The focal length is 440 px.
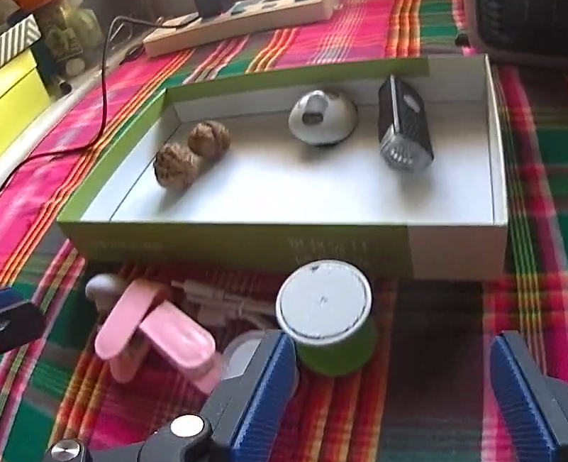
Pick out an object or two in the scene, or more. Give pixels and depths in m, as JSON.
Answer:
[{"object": "green can", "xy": [331, 321], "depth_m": 0.143}]

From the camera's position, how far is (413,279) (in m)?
0.180

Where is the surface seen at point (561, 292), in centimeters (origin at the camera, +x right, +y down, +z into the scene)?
(11.2, 2.6, 15.1)

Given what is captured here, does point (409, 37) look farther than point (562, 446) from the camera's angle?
Yes

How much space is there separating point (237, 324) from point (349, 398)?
6.4 cm

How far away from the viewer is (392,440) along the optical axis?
0.448 ft

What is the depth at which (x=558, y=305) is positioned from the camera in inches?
5.81

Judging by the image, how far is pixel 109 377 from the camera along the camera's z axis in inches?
7.64

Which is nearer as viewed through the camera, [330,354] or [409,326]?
[330,354]

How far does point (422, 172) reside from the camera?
0.222 meters

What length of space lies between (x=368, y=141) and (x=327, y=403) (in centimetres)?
15.8

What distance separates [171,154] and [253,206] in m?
0.065

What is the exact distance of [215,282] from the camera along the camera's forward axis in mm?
214

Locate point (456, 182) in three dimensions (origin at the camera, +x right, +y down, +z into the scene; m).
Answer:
(0.087, -0.025, 0.209)

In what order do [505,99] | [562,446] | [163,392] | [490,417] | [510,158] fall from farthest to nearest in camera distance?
[505,99]
[510,158]
[163,392]
[490,417]
[562,446]

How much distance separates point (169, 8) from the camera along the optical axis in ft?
2.256

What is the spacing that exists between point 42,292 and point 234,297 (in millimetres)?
156

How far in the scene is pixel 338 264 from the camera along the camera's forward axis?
0.517ft
